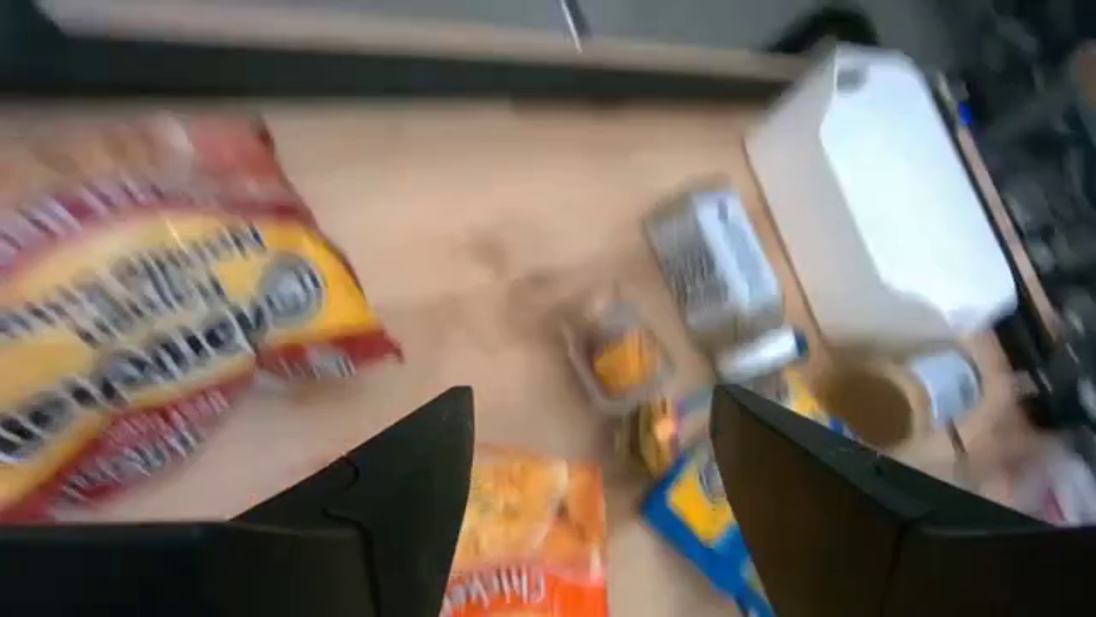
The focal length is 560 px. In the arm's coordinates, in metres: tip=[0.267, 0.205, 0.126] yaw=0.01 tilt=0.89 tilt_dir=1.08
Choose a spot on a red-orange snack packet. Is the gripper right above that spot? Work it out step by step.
Red-orange snack packet: at (531, 545)
Spot straight below the gripper: (400, 480)
Offset right in the picture ≈ 0.043 m
Offset up in the picture ≈ -0.023 m
Picture right, in the arm's axes = (cos(yaw), sin(yaw)) = (cos(0.01), sin(0.01)) = (1.000, 0.010)
Picture up, in the arm's axes = (-sin(yaw), cos(yaw)) = (-0.010, 1.000)
Move = offset right · picture right + offset up · picture up = 0.043 · (1.000, 0.010) + (-0.023) · (-0.010, 1.000) = (0.043, -0.023) m
Goal = tip + move = (0.267, 0.205) + (0.043, -0.023) = (0.310, 0.182) m
Length of the move = √(0.043² + (-0.023)²) = 0.049 m
Lined up (within 0.02 m)? 0.049 ≥ 0.02, so no
